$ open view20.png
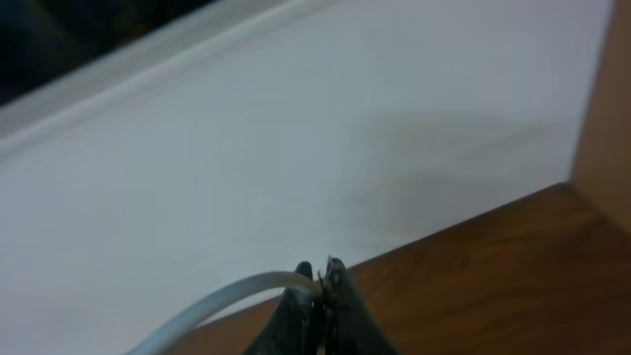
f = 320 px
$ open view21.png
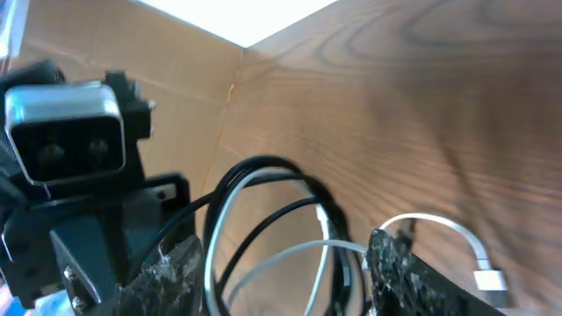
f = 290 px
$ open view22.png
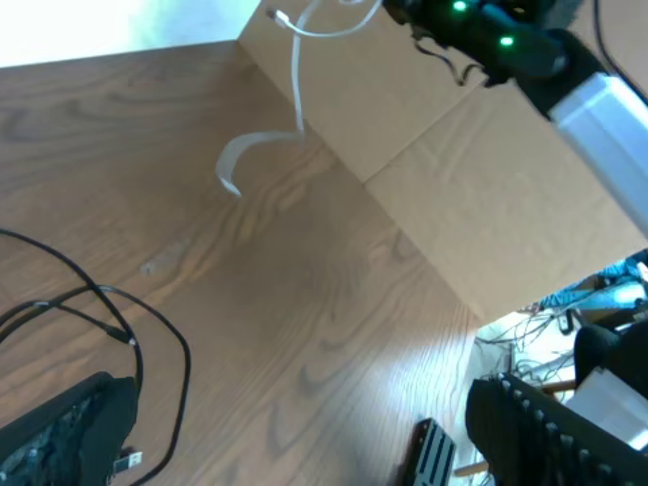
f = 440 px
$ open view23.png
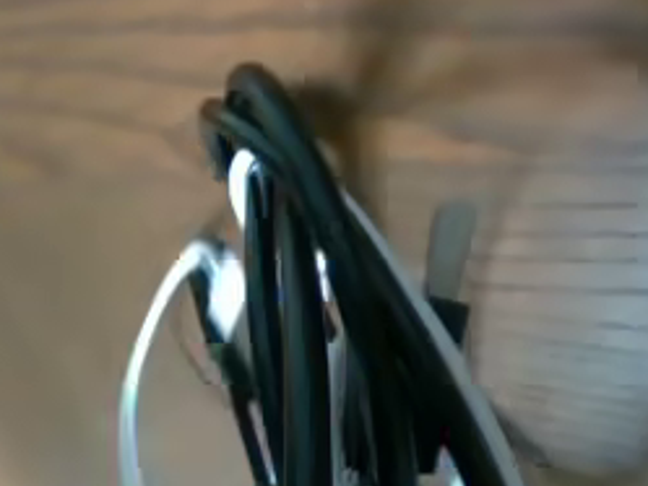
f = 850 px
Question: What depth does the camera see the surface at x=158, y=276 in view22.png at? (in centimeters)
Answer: 51.5 centimeters

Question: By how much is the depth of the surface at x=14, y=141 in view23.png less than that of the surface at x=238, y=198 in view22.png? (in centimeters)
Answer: 37.8 centimeters

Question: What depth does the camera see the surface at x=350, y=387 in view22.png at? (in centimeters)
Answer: 62.6 centimeters

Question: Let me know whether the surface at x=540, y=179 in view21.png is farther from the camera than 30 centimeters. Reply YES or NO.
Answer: NO

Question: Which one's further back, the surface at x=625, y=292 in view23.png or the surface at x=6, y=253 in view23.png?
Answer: The surface at x=6, y=253 in view23.png

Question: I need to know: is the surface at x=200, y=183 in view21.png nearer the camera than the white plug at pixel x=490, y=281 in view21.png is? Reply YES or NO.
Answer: NO

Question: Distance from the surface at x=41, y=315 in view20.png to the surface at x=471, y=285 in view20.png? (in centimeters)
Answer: 54.7 centimeters

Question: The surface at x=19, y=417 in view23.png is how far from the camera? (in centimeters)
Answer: 39.9 centimeters

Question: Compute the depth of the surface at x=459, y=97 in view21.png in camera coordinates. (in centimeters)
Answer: 27.3 centimeters

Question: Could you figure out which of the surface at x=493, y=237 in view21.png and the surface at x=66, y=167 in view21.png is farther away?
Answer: The surface at x=493, y=237 in view21.png

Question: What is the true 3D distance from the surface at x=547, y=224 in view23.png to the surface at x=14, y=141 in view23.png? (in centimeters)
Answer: 21.1 centimeters

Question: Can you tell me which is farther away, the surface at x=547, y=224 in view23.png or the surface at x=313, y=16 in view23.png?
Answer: The surface at x=313, y=16 in view23.png

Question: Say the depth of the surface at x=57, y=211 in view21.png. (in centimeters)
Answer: 14.8 centimeters

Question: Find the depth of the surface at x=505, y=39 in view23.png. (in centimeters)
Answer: 14.7 centimeters

